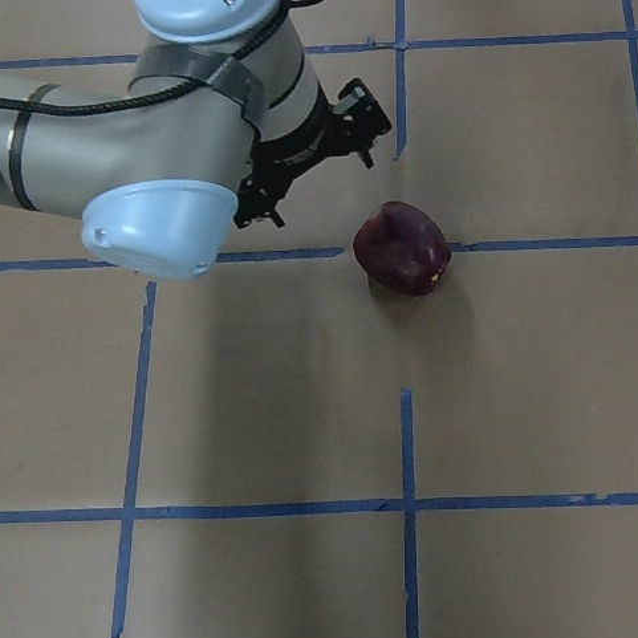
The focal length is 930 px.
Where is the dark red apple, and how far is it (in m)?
(402, 251), 0.811 m
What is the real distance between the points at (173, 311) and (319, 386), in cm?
15.8
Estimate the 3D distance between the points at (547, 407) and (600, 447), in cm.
5.6
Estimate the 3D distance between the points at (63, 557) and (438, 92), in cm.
56.3
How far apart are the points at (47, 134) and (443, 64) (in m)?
0.543
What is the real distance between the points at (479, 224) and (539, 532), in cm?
29.1
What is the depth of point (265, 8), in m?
0.524
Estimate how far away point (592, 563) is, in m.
0.760
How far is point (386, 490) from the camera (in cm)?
79.4
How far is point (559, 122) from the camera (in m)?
0.936
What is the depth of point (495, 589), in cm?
75.3
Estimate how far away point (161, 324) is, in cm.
86.9
